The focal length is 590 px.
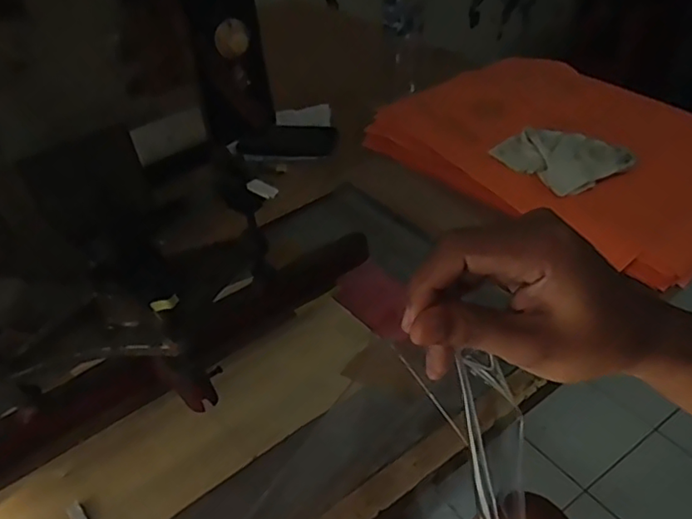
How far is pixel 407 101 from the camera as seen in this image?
1048mm

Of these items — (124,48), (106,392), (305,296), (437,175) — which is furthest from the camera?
(437,175)

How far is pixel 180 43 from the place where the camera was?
71.9 centimetres

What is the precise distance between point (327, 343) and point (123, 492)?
0.841ft

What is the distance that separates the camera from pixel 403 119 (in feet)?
3.255

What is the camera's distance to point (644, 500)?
131.9 cm

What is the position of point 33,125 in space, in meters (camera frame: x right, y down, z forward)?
(-0.189, -0.077, 0.383)

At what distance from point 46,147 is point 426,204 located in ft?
1.821

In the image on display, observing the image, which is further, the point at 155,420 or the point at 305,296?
the point at 305,296

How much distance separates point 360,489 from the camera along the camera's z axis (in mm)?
512

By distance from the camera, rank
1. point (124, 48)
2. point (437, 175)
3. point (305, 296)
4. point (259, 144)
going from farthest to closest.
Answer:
point (259, 144), point (437, 175), point (305, 296), point (124, 48)

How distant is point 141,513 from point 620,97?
3.158 ft

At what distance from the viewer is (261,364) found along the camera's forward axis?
0.635 m

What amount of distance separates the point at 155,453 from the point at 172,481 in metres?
0.038

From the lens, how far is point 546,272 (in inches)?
10.39

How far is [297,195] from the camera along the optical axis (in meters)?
0.907

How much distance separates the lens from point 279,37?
1623 mm

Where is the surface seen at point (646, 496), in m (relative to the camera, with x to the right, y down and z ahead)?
(0.730, 0.574, 1.315)

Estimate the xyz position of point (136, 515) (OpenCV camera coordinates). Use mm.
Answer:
(-190, 233, 506)

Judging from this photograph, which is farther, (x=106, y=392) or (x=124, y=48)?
(x=106, y=392)

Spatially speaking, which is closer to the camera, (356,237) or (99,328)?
(99,328)

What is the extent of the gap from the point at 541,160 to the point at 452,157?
13.0 centimetres

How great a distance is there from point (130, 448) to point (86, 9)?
1.252 feet
